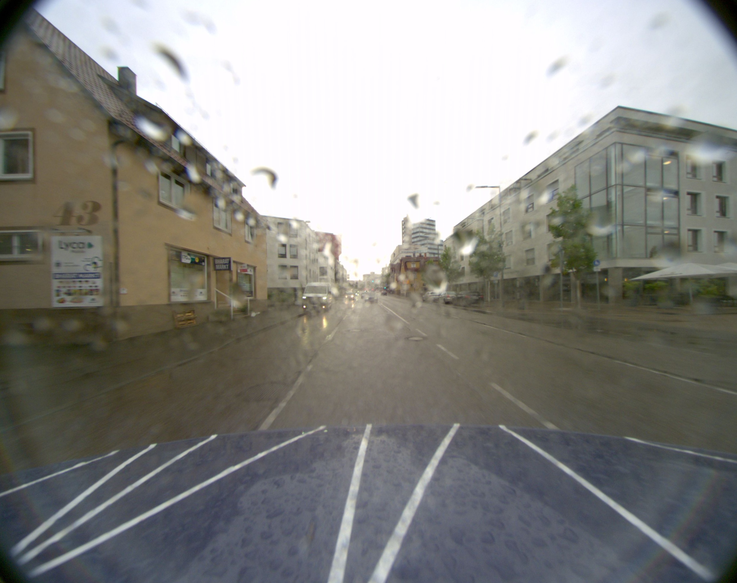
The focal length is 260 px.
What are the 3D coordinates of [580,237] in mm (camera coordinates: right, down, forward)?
(13630, -3652, 16755)

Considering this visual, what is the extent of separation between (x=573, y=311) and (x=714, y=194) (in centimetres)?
1897

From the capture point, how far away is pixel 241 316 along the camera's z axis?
1496 centimetres

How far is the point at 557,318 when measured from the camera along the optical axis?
14404 millimetres

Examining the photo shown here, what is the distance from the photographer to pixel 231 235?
15.5 meters

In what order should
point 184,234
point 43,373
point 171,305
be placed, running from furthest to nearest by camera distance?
point 184,234 → point 171,305 → point 43,373

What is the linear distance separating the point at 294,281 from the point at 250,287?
15664 millimetres

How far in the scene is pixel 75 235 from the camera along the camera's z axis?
24.9 feet

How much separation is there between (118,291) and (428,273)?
172 feet

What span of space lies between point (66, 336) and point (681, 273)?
3048 centimetres

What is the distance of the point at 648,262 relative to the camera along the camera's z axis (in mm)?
20112

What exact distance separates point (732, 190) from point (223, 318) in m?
41.3

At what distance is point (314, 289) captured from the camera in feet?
73.3

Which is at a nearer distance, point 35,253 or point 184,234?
point 35,253

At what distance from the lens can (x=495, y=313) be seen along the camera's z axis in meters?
17.6

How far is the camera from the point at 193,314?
11932 mm

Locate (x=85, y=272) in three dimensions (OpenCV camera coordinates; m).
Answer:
(-8.84, -0.67, 8.03)

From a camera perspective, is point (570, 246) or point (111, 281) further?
point (570, 246)

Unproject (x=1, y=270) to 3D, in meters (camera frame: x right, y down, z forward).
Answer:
(-11.38, -0.73, 7.99)

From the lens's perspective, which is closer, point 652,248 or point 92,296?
point 92,296

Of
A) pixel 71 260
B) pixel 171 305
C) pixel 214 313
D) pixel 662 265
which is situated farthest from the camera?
pixel 662 265

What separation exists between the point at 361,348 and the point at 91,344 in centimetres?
837

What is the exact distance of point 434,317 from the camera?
15949 mm
